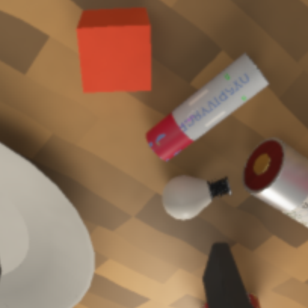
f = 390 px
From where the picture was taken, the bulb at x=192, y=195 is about 206 millimetres away.
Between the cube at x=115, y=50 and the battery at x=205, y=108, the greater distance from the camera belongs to the battery.
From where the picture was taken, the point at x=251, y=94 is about 176 millimetres away.
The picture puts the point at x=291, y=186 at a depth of 191 millimetres.
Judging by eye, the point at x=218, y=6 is 168 millimetres from the camera.
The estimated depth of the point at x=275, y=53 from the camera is 183 millimetres.
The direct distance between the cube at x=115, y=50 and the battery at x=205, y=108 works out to 54 millimetres.
